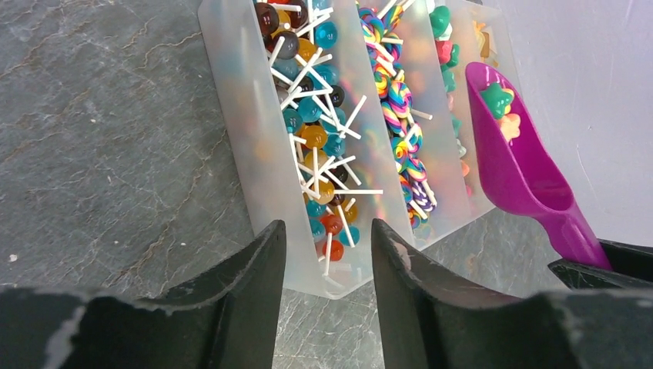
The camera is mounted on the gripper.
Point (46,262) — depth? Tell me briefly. Point (46,262) sits about 13.5 cm away.
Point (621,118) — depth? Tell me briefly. Point (621,118) sits about 44.2 cm away.
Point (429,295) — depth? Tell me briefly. Point (429,295) sits about 6.7 cm away.
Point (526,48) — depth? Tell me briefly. Point (526,48) sits about 47.3 cm away.
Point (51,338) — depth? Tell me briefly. Point (51,338) sits about 3.1 cm away.
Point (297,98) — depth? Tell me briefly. Point (297,98) sits about 18.1 cm away.
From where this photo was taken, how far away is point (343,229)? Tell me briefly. Looks like 21.0 cm.
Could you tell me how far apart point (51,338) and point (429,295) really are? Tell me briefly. Approximately 5.9 cm.
